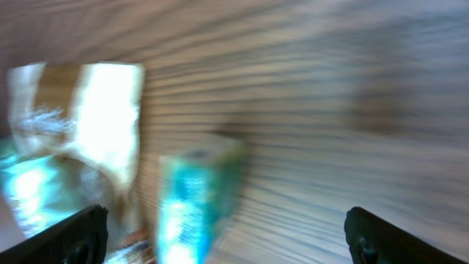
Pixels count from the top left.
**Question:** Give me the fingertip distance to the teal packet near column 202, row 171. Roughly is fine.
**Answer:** My estimate: 31 mm.

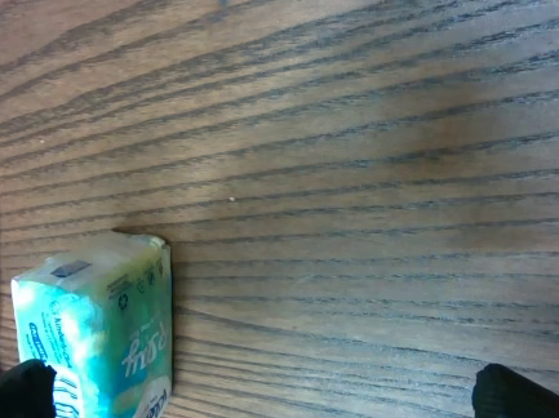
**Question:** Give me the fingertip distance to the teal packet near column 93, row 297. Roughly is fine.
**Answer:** My estimate: 57 mm.

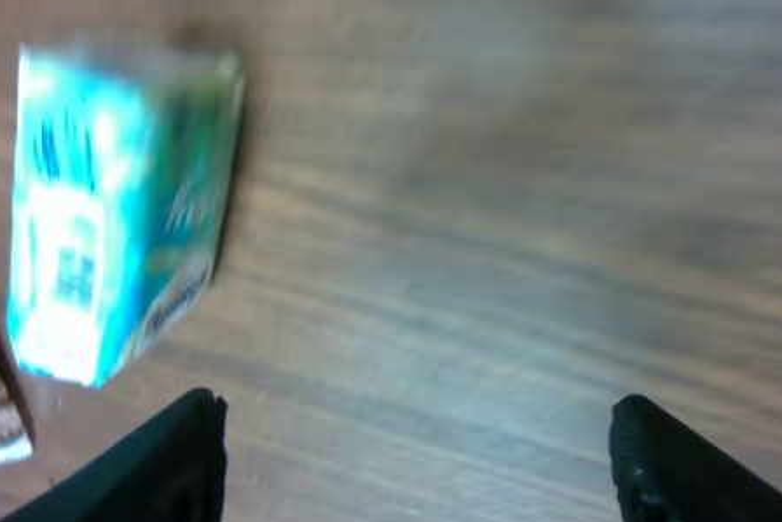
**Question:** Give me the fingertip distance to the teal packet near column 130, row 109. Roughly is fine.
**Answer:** My estimate: 83 mm.

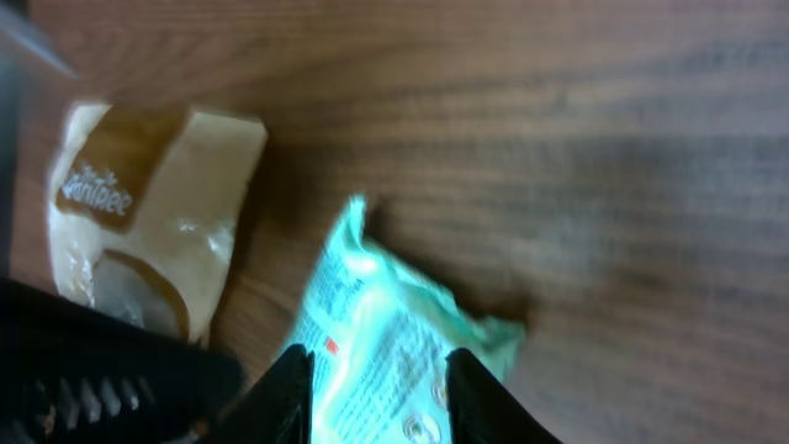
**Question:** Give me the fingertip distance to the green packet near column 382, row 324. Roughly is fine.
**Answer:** My estimate: 46 mm.

